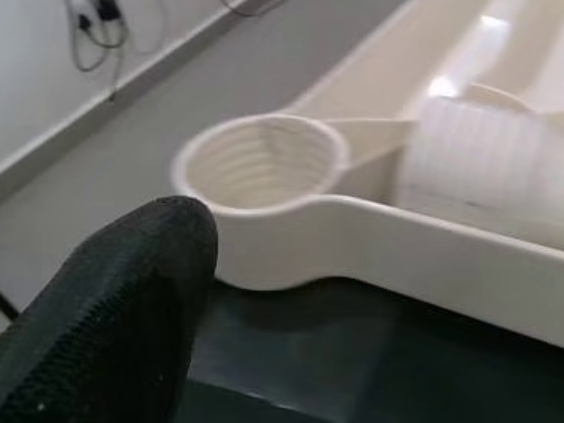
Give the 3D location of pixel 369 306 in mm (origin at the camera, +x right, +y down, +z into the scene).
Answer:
(29, 31, 199)

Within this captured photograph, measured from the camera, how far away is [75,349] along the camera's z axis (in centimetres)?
6.7

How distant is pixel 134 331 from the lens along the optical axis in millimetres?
75

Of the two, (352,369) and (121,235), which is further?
(352,369)

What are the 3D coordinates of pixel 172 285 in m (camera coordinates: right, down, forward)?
(-0.014, 0.010, 0.084)

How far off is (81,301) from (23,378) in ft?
0.034

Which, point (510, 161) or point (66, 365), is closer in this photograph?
point (66, 365)

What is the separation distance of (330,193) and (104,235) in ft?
0.358

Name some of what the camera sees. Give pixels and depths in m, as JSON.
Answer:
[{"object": "socket", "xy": [260, 167], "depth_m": 0.219}]

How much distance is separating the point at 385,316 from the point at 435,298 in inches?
0.76

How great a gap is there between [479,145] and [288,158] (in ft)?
0.230

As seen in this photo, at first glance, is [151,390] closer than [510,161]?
Yes

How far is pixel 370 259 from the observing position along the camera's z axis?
0.187 metres

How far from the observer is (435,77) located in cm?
30.8

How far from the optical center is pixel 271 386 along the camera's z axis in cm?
18.2

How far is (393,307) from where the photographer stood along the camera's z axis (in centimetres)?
19.8

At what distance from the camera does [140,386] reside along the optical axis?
7.6 cm

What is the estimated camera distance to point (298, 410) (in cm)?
17.6
